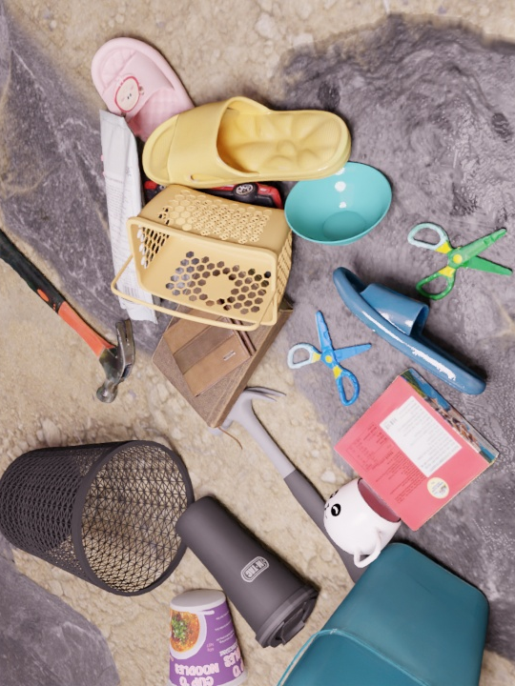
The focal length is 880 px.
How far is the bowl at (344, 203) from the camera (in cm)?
100.9
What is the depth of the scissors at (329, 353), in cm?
110.4
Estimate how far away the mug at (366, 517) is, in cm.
107.6
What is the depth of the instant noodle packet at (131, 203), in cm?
117.0
